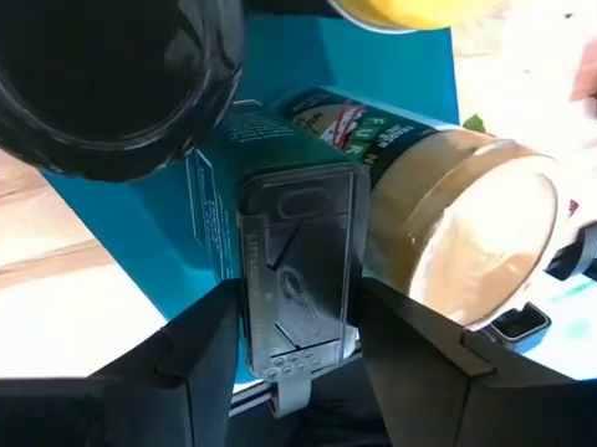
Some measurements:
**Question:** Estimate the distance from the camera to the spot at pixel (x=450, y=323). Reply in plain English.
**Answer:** Approximately 8.1 cm.

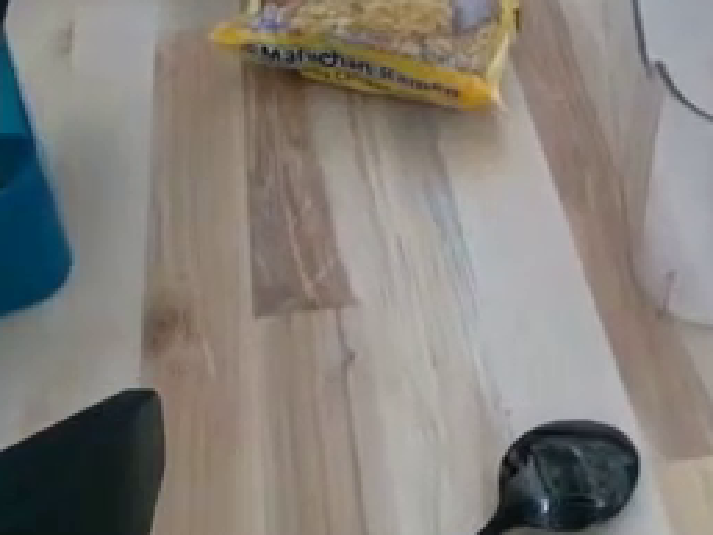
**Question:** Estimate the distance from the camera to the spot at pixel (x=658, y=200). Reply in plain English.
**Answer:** Approximately 30.0 cm.

